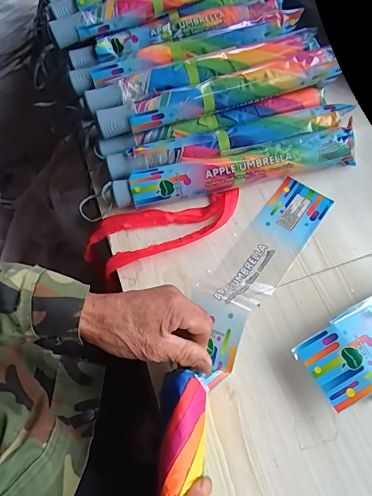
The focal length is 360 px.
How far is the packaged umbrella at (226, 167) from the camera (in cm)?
51.6
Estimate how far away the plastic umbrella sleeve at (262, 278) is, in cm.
46.1
